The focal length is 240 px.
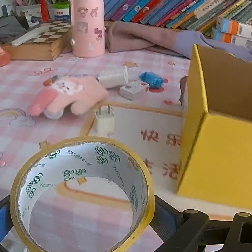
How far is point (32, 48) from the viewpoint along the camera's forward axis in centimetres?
54.4

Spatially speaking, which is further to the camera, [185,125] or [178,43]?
[178,43]

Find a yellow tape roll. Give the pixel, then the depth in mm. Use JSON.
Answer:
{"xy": [82, 198], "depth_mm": 258}

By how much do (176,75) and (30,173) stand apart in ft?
1.546

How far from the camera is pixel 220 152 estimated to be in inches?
8.60

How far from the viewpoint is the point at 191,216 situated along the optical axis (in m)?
0.089

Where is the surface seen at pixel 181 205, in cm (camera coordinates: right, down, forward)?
(6.5, 8.8, 25.9)

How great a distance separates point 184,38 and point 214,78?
0.897 ft

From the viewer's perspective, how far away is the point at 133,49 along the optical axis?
64.0 cm

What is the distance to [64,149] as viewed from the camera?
13.5 cm

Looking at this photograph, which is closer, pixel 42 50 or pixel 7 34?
pixel 42 50

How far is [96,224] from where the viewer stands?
0.793 ft

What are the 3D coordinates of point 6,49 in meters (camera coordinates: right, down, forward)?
(-0.300, -0.204, 0.541)

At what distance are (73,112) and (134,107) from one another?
0.112 metres

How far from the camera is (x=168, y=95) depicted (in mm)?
455

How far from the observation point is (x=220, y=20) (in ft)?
2.097

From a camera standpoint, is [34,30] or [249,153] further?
[34,30]
